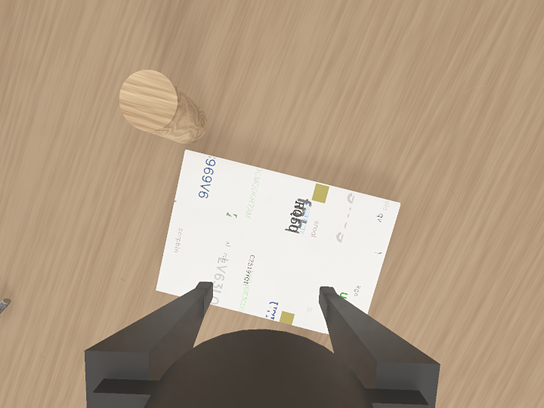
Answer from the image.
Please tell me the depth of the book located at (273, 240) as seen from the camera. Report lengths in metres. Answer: ~0.209 m
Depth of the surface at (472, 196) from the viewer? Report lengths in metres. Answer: ~0.210 m
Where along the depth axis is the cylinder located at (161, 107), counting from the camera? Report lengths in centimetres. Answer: ~15.2 cm
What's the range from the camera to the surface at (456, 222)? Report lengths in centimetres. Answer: ~21.2 cm
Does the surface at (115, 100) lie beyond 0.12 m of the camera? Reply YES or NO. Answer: YES
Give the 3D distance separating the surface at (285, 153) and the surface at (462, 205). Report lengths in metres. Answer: ~0.148 m
